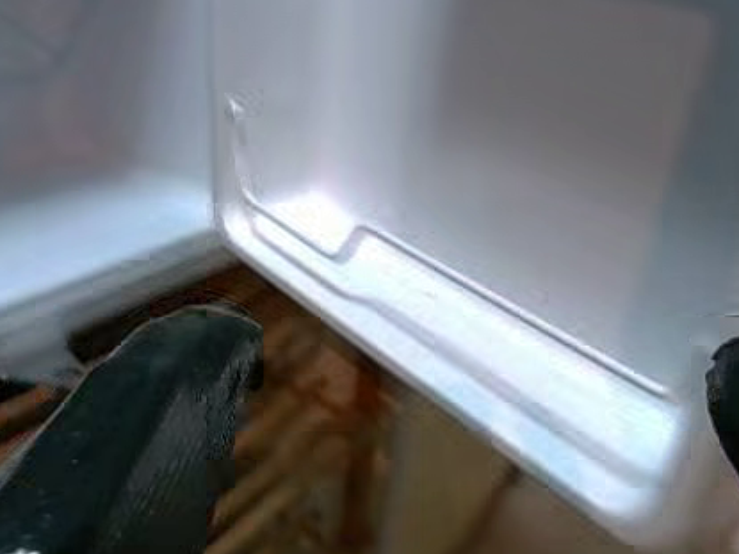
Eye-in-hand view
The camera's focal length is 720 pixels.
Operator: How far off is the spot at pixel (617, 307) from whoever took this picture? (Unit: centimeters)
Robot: 31.8 centimeters
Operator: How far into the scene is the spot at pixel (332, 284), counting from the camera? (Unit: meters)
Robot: 0.417 meters
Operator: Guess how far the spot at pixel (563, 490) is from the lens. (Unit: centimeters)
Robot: 27.8 centimeters
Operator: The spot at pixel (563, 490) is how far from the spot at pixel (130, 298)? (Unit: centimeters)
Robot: 30.6 centimeters
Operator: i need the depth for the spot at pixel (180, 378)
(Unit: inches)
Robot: 3.0 inches
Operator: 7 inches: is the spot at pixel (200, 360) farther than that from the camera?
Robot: no
